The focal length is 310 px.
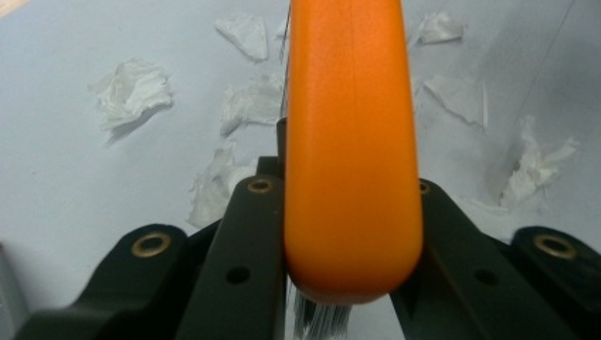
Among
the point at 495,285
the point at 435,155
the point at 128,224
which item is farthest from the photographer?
the point at 435,155

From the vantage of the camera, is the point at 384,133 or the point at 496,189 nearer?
the point at 384,133

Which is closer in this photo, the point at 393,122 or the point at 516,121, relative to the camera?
the point at 393,122

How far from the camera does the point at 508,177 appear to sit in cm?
19.9

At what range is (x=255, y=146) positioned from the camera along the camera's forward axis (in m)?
0.207

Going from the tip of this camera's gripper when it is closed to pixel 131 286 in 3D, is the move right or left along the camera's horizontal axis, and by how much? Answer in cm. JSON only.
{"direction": "left", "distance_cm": 3.5}

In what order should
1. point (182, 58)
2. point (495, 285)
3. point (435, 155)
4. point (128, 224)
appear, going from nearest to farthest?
point (495, 285) < point (128, 224) < point (435, 155) < point (182, 58)

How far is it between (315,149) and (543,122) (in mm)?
231

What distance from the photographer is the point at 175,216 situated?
187 mm

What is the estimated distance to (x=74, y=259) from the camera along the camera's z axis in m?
0.175

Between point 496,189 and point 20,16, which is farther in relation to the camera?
point 20,16

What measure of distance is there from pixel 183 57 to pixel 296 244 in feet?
0.737

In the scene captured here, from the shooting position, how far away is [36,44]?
24.4 cm

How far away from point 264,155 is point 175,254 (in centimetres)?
14.5

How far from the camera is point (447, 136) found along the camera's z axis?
0.695 ft

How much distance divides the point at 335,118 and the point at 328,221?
0.072 ft

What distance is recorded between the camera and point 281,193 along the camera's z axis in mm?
82

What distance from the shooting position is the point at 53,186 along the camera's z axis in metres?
0.194

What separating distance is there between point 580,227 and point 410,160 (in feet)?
0.631

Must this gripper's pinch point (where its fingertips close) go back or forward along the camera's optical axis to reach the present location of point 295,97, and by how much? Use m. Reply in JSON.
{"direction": "back", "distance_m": 0.039}

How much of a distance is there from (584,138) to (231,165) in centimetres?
24.2

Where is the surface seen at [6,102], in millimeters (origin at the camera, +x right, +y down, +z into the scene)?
(-211, -49, 220)

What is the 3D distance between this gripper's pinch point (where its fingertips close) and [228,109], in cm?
12.1

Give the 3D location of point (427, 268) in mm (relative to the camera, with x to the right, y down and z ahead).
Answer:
(26, 20, 63)

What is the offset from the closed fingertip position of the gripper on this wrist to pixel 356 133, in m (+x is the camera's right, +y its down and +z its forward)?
(0.007, -0.003, -0.043)

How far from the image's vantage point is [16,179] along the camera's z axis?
0.195 metres

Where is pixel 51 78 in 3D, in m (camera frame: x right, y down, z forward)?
(-0.187, -0.069, 0.229)
